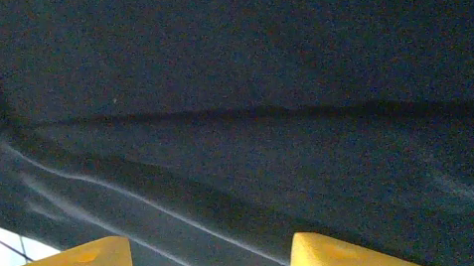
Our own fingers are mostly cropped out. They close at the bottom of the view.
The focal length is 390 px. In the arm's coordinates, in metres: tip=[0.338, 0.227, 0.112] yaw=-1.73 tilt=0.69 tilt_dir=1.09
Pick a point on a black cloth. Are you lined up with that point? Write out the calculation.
Black cloth: at (204, 66)
Going straight down, the gripper lands at: (347, 144)
Offset right in the image ≈ -0.073 m
Offset up in the image ≈ 0.028 m
Image right, in the arm's axes = (cos(yaw), sin(yaw)) = (cos(-1.73), sin(-1.73)) = (-0.159, -0.987)
Image up, in the arm's axes = (-sin(yaw), cos(yaw)) = (0.987, -0.159)
Move = offset right × image right + offset up × image up = -0.073 × (-0.159, -0.987) + 0.028 × (0.987, -0.159) = (0.039, 0.068) m
New position = tip + move = (0.338, 0.227) + (0.039, 0.068) = (0.377, 0.295) m
Distance to move = √(0.039² + 0.068²) = 0.078 m
Lined up (within 0.02 m)? 0.078 ≥ 0.02, so no
